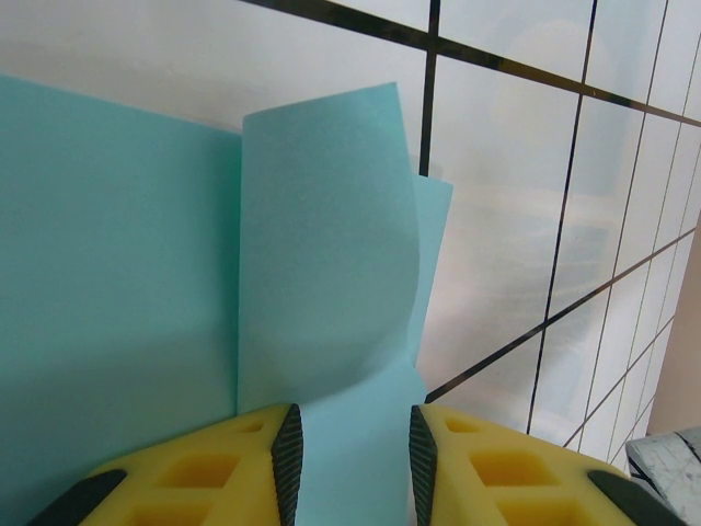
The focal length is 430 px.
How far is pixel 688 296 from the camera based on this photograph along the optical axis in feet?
1.77

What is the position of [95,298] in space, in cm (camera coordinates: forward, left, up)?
(6.2, 3.7, -0.5)

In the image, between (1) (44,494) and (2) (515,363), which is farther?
(2) (515,363)

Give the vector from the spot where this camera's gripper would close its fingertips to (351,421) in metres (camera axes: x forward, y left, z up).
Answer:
(0.029, 0.001, -0.010)

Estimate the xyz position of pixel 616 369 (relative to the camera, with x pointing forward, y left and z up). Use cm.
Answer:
(32.5, -20.3, -7.9)

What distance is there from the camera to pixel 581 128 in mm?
177

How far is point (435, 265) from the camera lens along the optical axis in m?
0.12

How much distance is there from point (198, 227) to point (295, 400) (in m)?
0.06

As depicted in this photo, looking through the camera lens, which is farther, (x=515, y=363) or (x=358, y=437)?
(x=515, y=363)

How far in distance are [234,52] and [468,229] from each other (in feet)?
0.28

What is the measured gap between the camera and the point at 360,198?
10.6cm

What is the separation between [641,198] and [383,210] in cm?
23.7

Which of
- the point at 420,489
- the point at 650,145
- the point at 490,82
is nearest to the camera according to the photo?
the point at 420,489

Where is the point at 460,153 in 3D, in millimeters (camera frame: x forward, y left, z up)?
(120, -31, 31)

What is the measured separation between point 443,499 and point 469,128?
9.3 centimetres

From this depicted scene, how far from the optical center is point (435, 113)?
4.25 inches

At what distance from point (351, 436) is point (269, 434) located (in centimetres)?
5.5

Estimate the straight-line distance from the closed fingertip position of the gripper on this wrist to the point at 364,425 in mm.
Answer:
36

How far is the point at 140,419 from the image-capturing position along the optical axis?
71mm

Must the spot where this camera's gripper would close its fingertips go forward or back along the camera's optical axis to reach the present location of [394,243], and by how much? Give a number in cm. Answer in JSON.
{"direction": "forward", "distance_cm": 2.5}

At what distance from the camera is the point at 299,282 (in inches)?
3.90

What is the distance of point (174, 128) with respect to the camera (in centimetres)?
6.5

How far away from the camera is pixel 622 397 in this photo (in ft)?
1.22

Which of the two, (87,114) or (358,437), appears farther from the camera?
(358,437)

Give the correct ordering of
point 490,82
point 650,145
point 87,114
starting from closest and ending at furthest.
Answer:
1. point 87,114
2. point 490,82
3. point 650,145

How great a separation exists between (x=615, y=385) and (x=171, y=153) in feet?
1.23

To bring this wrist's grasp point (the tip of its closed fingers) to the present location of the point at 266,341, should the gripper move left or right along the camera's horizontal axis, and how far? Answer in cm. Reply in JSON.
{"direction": "left", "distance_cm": 2.0}
